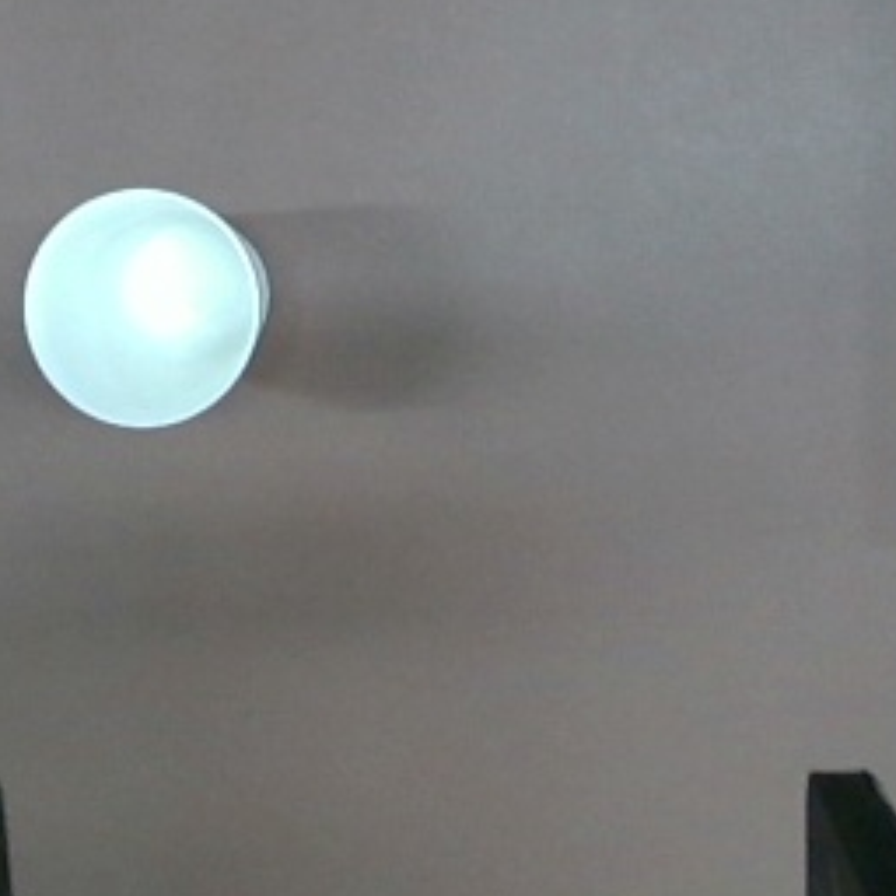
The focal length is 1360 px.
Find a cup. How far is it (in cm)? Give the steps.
Location: (148, 295)
Edge pixels: (59, 392), (225, 226)
Size in pixels = √((225 − 59)² + (392 − 226)²) = 235 px
Physical size ≈ 8.5 cm
Distance = focal length × physical size / size in pixels = 1360 × 8.5 / 235 = 49.2 cm
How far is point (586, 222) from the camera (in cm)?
50.7
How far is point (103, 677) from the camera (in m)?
0.526
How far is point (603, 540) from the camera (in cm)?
51.5
